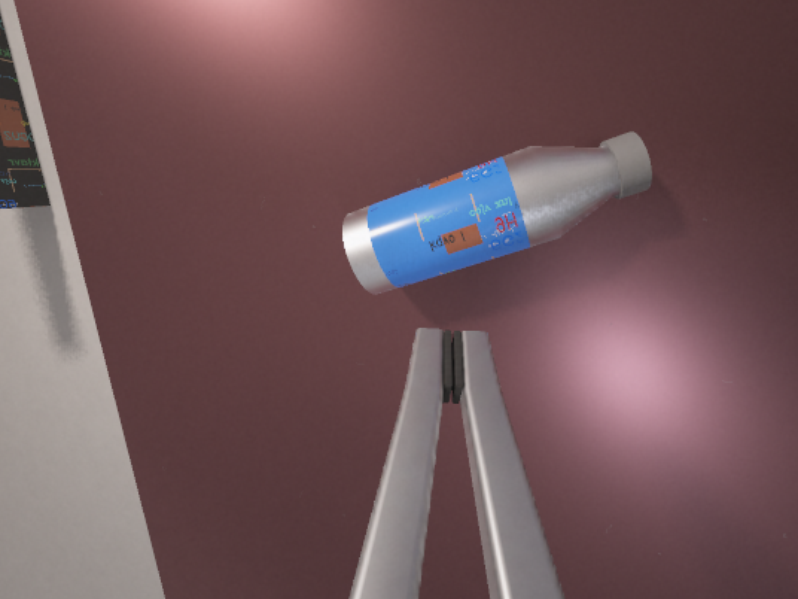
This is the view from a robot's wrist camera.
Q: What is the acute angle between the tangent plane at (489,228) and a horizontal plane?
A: approximately 14°
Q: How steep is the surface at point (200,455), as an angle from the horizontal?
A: approximately 0°
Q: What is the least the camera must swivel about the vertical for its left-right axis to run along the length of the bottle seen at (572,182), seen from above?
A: approximately 21°
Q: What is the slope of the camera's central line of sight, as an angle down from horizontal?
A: approximately 67°
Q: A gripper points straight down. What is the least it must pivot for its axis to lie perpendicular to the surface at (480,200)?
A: approximately 20°
